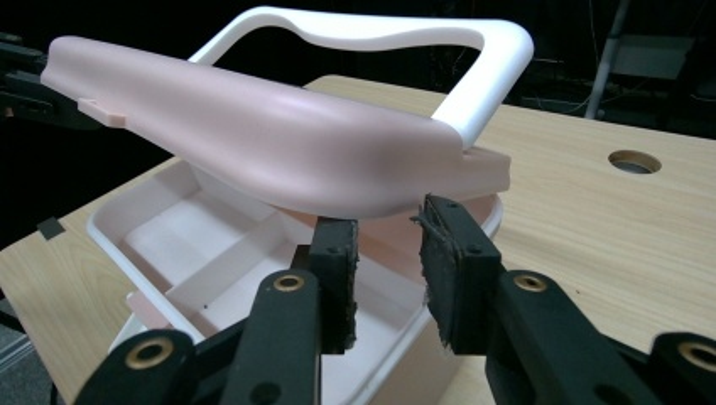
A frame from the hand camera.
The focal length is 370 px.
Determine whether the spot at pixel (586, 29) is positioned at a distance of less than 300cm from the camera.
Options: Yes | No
Yes

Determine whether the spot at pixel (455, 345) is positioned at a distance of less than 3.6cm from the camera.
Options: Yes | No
No

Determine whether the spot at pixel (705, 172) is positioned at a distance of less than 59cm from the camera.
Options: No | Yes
Yes

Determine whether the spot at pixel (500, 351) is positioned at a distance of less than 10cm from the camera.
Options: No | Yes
Yes

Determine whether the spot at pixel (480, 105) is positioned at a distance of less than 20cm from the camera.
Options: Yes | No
Yes

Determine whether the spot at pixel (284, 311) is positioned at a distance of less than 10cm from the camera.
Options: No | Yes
Yes

